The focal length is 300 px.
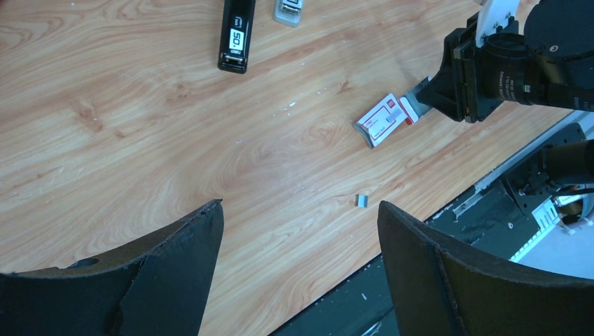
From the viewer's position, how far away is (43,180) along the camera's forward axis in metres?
0.277

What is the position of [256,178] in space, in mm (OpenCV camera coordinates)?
(-51, 8, 338)

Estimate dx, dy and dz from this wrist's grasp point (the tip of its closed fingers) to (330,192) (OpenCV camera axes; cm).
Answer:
(3.4, 0.8, 21.3)

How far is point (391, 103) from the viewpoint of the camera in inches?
15.34

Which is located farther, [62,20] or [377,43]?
[377,43]

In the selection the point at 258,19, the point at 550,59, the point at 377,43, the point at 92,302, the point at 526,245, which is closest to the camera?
the point at 92,302

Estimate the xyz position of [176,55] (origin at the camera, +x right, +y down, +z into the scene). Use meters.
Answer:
(-0.137, -0.125, 0.326)

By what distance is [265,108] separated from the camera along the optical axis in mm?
350

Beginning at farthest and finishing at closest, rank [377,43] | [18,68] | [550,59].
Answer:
[377,43], [18,68], [550,59]

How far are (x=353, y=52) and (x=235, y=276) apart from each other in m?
0.310

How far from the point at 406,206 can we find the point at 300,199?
0.476 ft

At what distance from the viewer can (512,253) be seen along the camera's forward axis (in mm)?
430

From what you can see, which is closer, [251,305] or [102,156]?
[102,156]

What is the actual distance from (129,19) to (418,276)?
1.198 ft

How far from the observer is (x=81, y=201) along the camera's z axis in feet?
0.933

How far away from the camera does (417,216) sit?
396mm

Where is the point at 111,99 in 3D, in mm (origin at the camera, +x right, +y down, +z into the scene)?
(-193, -72, 301)

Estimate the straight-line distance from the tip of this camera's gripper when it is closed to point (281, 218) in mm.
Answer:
197

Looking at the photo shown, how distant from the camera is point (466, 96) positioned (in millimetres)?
318

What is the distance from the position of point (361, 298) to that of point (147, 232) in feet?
0.815

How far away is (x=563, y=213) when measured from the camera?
1.562 feet

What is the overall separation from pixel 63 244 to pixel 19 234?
35 mm

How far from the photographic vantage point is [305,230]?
0.348 meters

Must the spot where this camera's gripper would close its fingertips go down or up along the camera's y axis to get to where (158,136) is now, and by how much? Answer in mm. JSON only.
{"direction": "up", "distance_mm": 52}

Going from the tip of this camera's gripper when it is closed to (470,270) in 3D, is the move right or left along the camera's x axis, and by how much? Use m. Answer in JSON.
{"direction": "right", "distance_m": 0.040}

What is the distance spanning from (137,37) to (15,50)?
4.14 inches
